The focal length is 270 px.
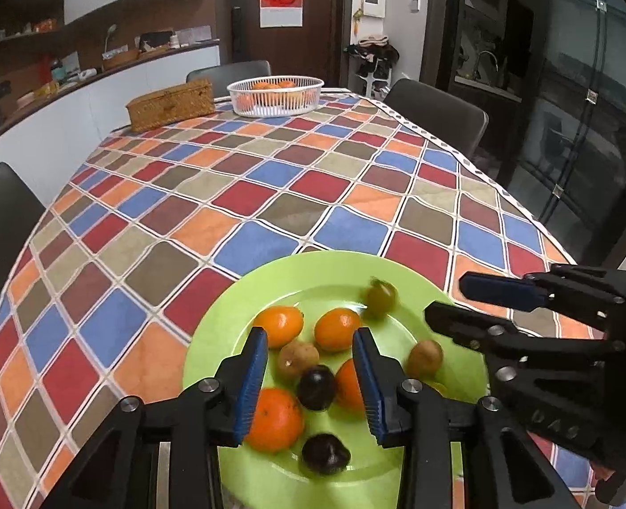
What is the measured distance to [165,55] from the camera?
1.15m

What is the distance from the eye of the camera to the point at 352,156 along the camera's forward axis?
0.44 m

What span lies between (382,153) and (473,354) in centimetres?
39.1

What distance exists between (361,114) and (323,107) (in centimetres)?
11.4

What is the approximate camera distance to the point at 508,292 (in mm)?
128

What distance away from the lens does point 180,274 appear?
250 mm

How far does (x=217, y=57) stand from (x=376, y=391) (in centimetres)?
187.0

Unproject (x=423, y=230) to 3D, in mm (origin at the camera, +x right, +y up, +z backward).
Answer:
(132, 30, -309)

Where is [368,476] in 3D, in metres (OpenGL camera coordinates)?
(0.035, -0.136, -0.125)

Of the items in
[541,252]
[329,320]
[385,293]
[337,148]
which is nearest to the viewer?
[329,320]

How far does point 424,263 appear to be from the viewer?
0.883 ft

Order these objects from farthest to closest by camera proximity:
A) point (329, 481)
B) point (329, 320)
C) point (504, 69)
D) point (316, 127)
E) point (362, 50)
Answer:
1. point (504, 69)
2. point (362, 50)
3. point (316, 127)
4. point (329, 320)
5. point (329, 481)

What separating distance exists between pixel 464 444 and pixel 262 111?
2.366 feet

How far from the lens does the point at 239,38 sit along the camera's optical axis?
155.3 cm

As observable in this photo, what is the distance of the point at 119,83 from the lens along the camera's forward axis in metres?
1.13

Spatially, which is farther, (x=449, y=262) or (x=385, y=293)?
(x=449, y=262)

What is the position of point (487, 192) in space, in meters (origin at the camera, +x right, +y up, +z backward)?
(0.300, 0.109, -0.392)

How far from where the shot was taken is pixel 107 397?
0.15 m

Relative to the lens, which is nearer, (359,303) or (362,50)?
(359,303)

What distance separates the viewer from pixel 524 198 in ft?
3.52

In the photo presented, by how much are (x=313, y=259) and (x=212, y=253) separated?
10.8 centimetres

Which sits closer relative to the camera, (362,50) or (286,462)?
(286,462)

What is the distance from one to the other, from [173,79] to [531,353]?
75.34 inches
